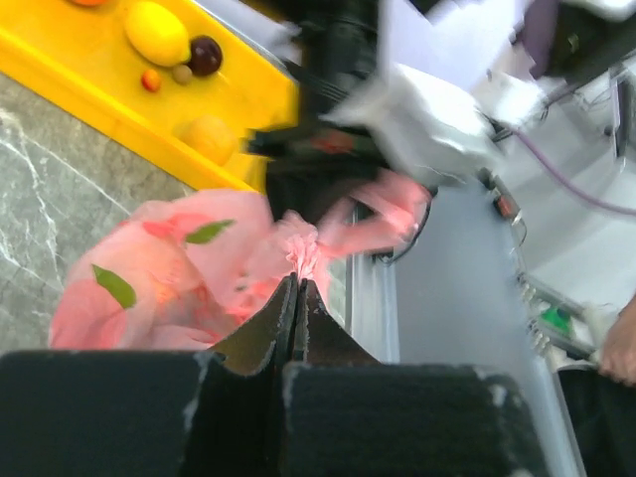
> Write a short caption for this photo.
Robot grippers handling a thin pink bag
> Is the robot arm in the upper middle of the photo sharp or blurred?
Blurred
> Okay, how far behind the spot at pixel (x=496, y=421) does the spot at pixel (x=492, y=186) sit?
around 1032 millimeters
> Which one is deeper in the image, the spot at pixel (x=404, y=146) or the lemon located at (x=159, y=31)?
the lemon located at (x=159, y=31)
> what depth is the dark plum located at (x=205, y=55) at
around 528 millimeters
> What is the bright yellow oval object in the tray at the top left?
A lemon
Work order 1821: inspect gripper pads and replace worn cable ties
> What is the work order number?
1821
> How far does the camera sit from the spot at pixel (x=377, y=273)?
around 611 millimeters
